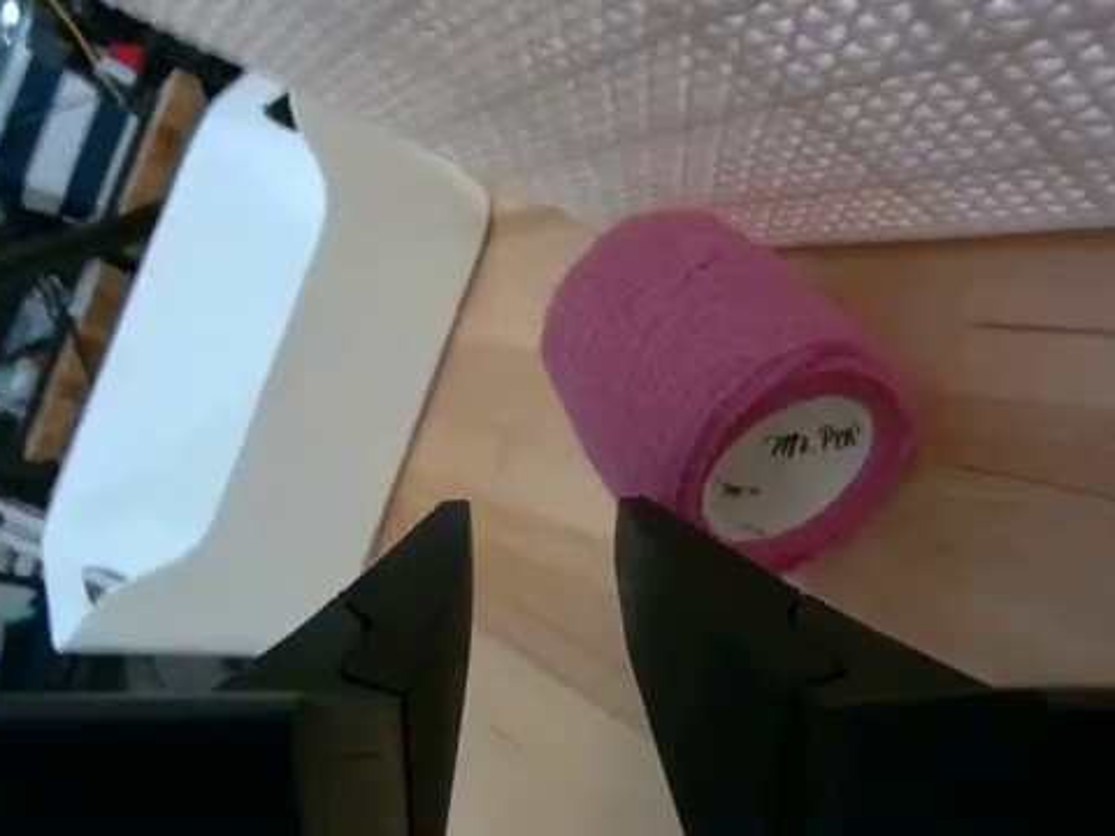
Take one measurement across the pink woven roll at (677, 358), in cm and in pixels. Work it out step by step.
True size ≈ 6.5 cm
Opposite edges: (575, 269), (861, 520)
Size in the image = √((861 − 575)² + (520 − 269)²) = 381 px
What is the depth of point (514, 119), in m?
0.128
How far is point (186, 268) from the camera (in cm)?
32.8
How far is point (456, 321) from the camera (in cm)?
26.3
